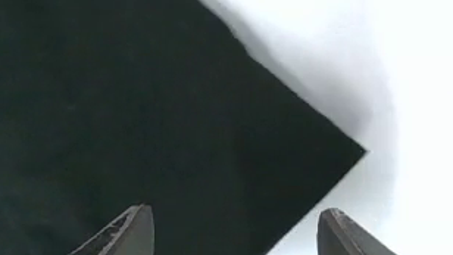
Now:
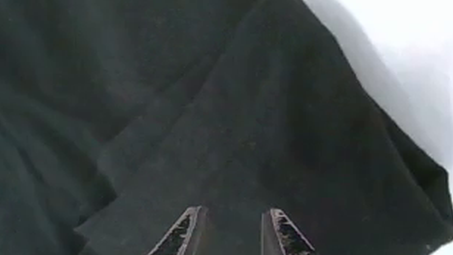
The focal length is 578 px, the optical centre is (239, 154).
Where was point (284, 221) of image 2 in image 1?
on the gripper
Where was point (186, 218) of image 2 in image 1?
on the gripper
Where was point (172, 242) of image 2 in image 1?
on the gripper
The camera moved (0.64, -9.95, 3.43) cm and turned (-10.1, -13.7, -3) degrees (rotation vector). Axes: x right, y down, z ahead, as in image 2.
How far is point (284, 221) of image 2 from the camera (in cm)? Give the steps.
Match in image 1: it moves with the camera, so can't triangulate
Estimated depth ≈ 13.0 cm
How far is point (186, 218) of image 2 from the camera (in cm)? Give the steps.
Match in image 1: it moves with the camera, so can't triangulate
Estimated depth ≈ 13.1 cm
